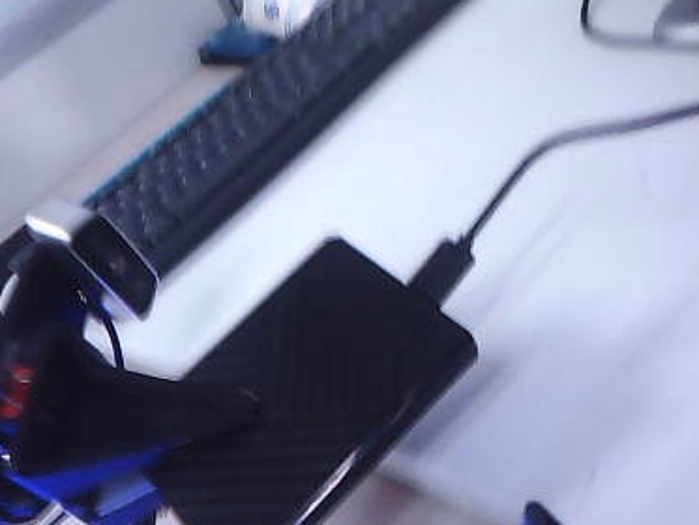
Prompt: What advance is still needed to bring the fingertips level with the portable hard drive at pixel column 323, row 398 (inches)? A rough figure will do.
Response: Around 6 in forward.

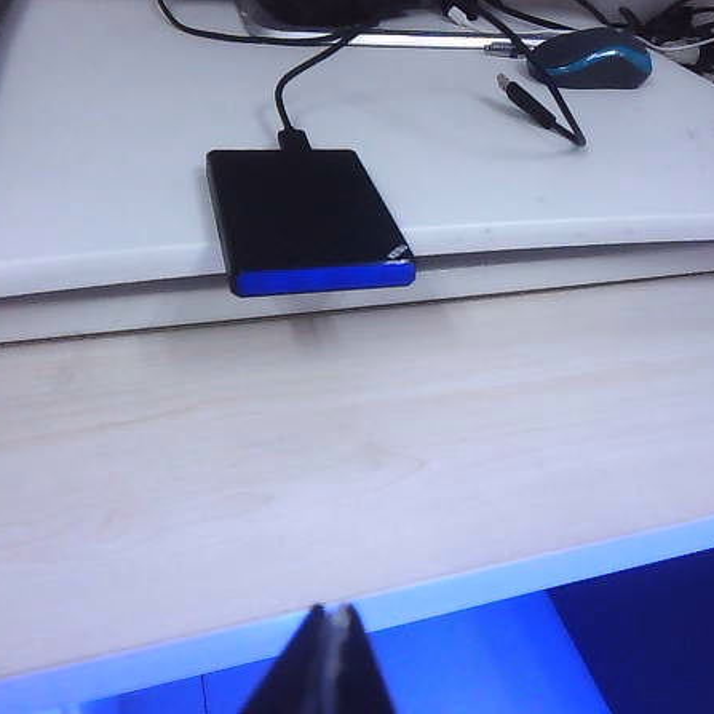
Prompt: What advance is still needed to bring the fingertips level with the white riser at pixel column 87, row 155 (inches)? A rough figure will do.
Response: Around 12 in forward.

